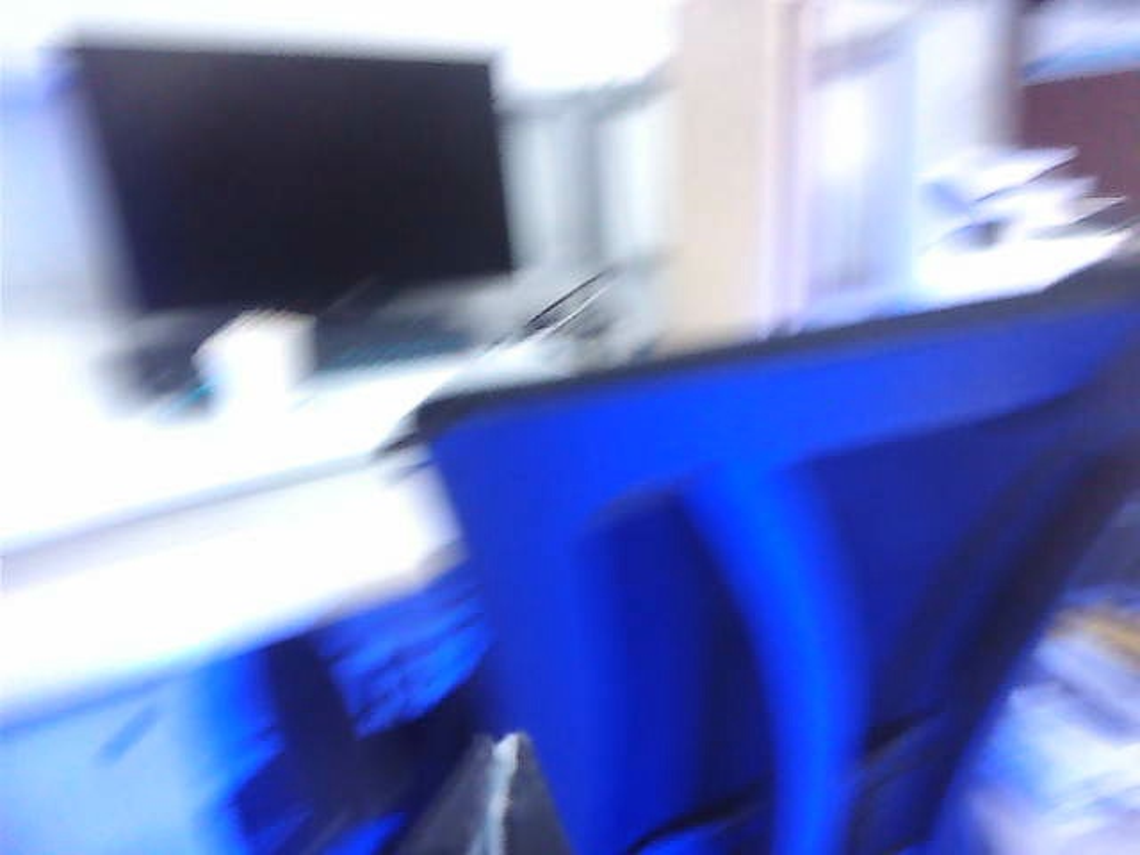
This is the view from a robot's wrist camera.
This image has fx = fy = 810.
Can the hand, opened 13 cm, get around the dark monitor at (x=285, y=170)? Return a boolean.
False
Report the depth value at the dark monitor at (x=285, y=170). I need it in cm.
Approximately 99.9 cm.
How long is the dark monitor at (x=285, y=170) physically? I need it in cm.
49.0 cm, roughly.
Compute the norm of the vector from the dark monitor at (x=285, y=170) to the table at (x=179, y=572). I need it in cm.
55.8 cm or so.
